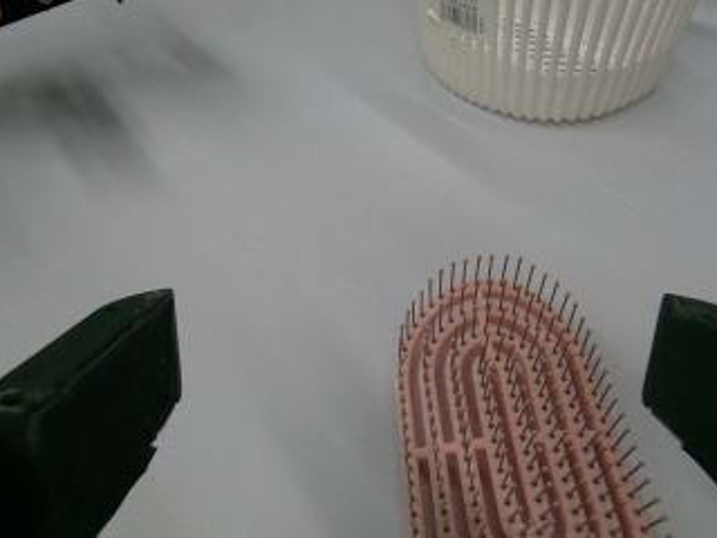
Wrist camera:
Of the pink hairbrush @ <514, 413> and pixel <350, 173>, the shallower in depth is the pink hairbrush @ <514, 413>.
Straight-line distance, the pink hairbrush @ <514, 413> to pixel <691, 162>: 16.3 centimeters.
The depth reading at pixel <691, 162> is 23.3 centimeters.
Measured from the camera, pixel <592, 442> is 16.0 centimeters away.
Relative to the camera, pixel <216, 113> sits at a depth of 31.9 centimeters.
